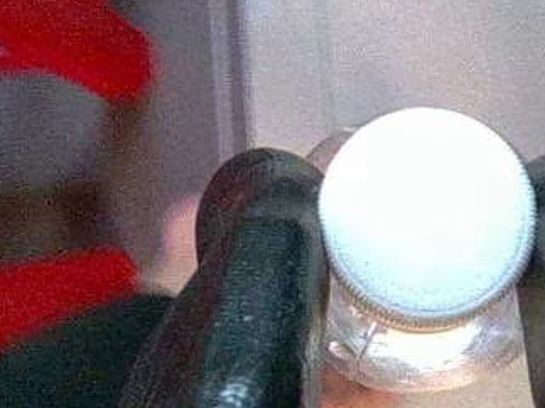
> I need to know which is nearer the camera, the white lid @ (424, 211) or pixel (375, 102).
Pretty sure it's the white lid @ (424, 211).
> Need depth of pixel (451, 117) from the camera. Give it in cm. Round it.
Close to 9 centimeters.
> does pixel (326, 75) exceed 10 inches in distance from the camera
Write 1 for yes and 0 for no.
1
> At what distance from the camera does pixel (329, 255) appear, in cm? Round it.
9 centimeters.
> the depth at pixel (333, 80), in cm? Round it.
73 centimeters, roughly.
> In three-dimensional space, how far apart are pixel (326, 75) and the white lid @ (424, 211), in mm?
I'd say 669 millimeters.
